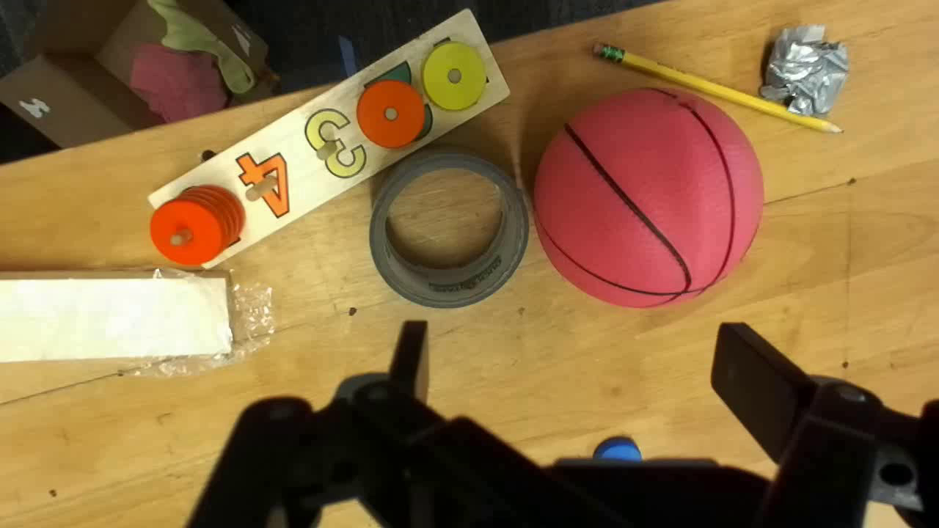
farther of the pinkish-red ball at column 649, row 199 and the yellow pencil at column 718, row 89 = yellow pencil
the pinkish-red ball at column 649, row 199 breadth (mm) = 112
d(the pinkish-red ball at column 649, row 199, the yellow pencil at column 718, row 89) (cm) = 14.3
